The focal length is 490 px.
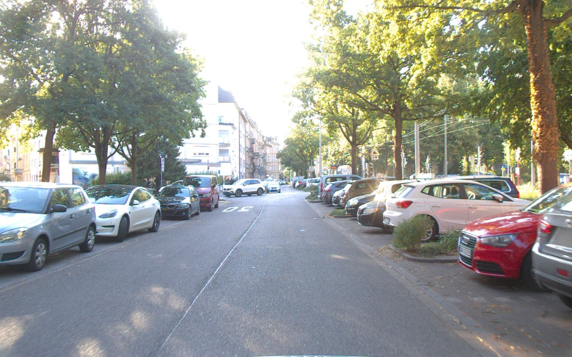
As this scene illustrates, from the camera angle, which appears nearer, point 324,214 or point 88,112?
point 88,112

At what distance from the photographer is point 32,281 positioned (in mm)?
7676

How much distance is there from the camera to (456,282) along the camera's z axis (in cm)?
709

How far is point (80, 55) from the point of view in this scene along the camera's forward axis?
792 inches

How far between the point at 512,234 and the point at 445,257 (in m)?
2.58

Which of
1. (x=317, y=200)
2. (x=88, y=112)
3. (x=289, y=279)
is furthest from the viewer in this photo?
(x=317, y=200)

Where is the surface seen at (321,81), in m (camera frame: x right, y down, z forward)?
(1.38, -3.58, 18.78)

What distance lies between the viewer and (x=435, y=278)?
734cm

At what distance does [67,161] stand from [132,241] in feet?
184

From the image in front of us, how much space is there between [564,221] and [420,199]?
263 inches

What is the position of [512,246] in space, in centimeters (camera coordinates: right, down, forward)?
(303, 86, 645)

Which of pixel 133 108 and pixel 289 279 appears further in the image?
pixel 133 108

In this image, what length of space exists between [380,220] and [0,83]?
679 inches

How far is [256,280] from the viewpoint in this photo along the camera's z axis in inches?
287

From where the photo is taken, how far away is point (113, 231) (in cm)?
1261

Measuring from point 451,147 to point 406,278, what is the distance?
62.4 meters

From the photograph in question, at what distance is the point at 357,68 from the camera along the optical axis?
19442mm

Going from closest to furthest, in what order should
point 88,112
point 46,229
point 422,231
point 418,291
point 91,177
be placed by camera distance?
point 418,291
point 46,229
point 422,231
point 88,112
point 91,177

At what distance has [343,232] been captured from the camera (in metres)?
15.0

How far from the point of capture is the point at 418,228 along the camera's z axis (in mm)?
9484

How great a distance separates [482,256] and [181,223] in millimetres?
14591

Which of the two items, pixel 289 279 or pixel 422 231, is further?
pixel 422 231

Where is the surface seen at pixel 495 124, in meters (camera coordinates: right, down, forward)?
(9.49, -2.34, 21.87)
